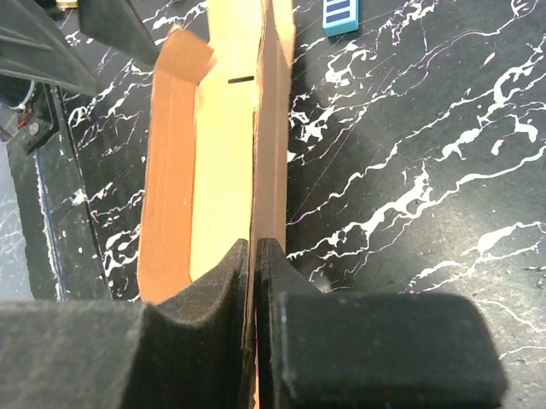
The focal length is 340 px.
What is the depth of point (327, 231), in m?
0.273
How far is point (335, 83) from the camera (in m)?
0.295
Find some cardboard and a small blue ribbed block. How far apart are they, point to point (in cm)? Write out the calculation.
Cardboard: at (218, 142), depth ≈ 31.9 cm
Small blue ribbed block: at (339, 13), depth ≈ 29.0 cm
Offset in the image plane ≈ 15.4 cm
Depth offset = 31.9 − 29.0 = 2.9 cm
Distance = √(offset in the image plane² + depth offset²) = √(15.4² + 2.9²) = 15.7 cm
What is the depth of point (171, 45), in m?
0.318
